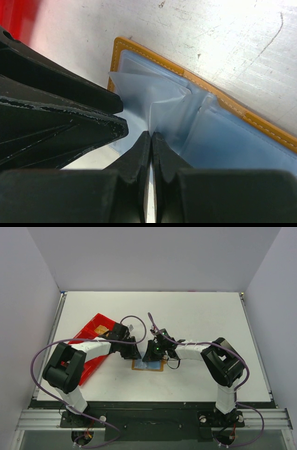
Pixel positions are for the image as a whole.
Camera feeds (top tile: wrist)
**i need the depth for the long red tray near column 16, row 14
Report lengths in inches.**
9 in

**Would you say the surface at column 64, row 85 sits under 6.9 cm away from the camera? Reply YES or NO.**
NO

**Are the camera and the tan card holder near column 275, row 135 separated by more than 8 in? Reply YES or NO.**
NO

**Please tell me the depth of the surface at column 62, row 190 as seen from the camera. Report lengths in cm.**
3 cm

